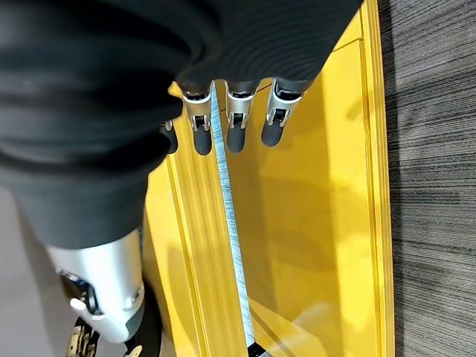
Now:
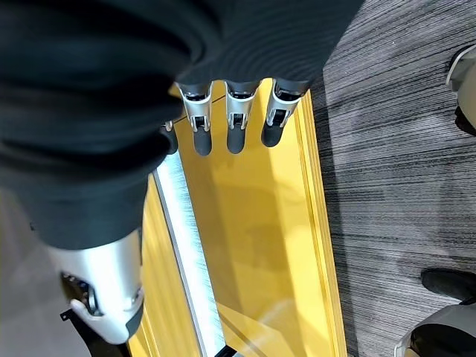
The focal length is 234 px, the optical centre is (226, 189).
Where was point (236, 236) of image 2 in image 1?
[278, 230]
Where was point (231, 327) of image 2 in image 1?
[262, 325]
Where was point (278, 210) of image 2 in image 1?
[331, 206]
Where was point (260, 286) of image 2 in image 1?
[300, 287]
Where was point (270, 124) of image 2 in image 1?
on the gripper
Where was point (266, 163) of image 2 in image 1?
[324, 156]
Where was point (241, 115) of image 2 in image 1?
on the gripper
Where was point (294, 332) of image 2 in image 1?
[336, 341]
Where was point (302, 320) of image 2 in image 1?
[347, 329]
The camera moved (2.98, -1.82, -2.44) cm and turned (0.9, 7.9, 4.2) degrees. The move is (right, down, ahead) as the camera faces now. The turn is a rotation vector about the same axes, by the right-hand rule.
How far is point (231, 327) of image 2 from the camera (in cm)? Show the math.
In image 1: (262, 325)
Lens distortion: small
With the camera's turn undone = (262, 325) rotated by (-0.9, -7.9, -4.2) degrees = (240, 326)
Parallax in x = 240 - 231 = 9 px, too small to triangulate
Depth: about 84.0 cm
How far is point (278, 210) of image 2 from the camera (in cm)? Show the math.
In image 1: (331, 206)
Lens distortion: small
With the camera's turn undone = (331, 206) rotated by (-0.9, -7.9, -4.2) degrees = (295, 203)
Parallax in x = 295 - 278 = 17 px
Pixels from centre = 295 - 226 = 69 px
Depth = (focal length * move right - pixels from centre * move ahead) / parallax = (234 * 2.98 - 69 * (-2.44)) / 17 = (697.32 - (-168.36)) / 17 = 865.68 / 17 = 50.9 cm
